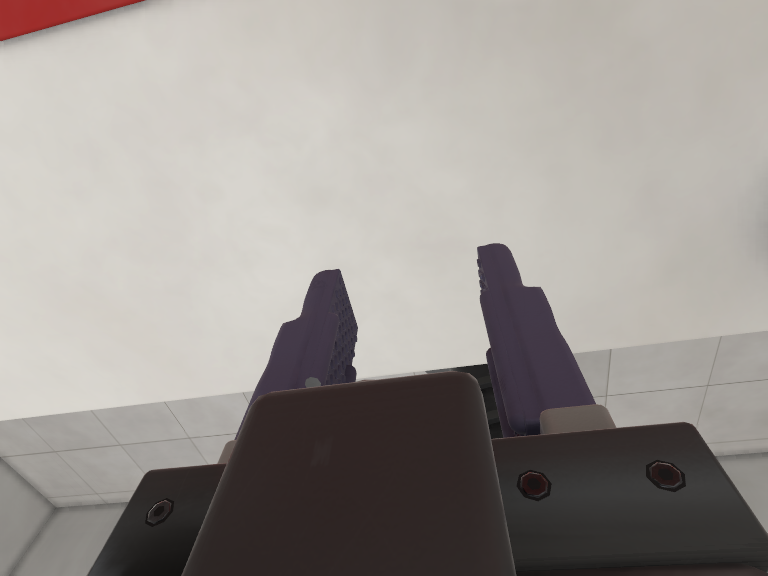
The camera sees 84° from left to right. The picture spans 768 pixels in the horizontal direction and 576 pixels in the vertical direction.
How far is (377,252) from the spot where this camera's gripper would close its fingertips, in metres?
0.208

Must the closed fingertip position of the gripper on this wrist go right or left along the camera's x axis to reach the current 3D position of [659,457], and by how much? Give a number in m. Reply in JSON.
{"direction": "right", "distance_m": 0.029}

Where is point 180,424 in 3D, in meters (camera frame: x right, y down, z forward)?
(-0.806, 0.540, 1.701)

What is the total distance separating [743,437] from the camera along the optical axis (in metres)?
1.577

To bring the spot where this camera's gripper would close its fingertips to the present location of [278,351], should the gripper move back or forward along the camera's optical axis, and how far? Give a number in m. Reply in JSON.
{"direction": "back", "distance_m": 0.039}

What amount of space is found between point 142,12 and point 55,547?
8.173 ft

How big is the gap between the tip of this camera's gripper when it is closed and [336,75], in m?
0.200

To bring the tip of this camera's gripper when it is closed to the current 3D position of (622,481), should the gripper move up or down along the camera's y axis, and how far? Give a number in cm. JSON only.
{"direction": "down", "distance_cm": 2.7}

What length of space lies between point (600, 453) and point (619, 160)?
1.003 ft

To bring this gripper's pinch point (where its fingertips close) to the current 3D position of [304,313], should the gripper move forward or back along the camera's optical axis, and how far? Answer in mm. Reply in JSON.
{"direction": "back", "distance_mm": 25}

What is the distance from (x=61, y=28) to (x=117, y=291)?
21.3cm

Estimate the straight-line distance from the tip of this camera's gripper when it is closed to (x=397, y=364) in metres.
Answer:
0.285

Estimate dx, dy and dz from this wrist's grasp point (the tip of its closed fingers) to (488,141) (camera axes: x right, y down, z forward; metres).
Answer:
(0.064, -0.106, 0.150)

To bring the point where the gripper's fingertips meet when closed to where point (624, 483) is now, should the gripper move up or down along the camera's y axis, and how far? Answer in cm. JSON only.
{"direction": "down", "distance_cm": 2.7}

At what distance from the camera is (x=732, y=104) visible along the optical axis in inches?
11.31

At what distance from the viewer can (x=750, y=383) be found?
143.1 centimetres

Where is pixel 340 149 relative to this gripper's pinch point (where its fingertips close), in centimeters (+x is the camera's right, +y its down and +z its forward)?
(-4.3, -10.3, 15.9)

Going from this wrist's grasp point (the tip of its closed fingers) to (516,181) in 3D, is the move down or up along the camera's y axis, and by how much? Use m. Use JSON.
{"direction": "up", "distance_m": 0.081}

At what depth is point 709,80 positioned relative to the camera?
280mm

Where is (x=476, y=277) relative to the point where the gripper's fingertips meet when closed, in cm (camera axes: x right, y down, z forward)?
(6.9, -1.0, 21.4)
